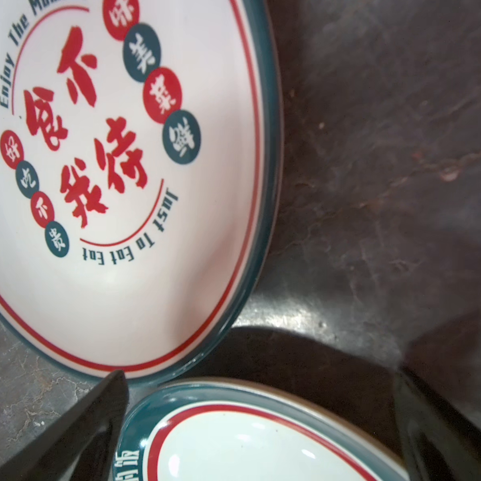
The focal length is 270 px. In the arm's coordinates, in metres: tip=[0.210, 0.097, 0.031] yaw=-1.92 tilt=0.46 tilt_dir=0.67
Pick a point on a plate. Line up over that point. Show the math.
Plate: pixel (95, 117)
Going straight down, the gripper lands at: (276, 353)
Offset right in the picture ≈ -0.079 m
Offset up in the picture ≈ 0.091 m
Picture right, in the arm's axes = (cos(yaw), sin(yaw)) = (cos(-1.92), sin(-1.92)) = (-0.342, -0.940)
Picture up, in the arm's axes = (-sin(yaw), cos(yaw)) = (0.940, -0.342)
Move = offset right × picture right + offset up × picture up = -0.079 × (-0.342, -0.940) + 0.091 × (0.940, -0.342) = (0.113, 0.043) m
New position = tip + move = (0.210, 0.097) + (0.113, 0.043) = (0.323, 0.140) m
Length of the move = √(0.113² + 0.043²) = 0.121 m
Lined up before moving (within 0.02 m)? 0.121 ≥ 0.02, so no
